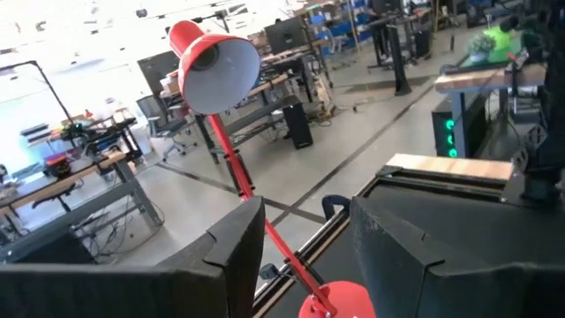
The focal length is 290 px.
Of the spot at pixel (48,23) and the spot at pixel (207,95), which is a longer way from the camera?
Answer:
spot at pixel (48,23)
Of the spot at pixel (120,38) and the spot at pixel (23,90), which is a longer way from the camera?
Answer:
spot at pixel (120,38)
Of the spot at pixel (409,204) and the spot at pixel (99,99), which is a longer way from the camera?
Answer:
spot at pixel (99,99)
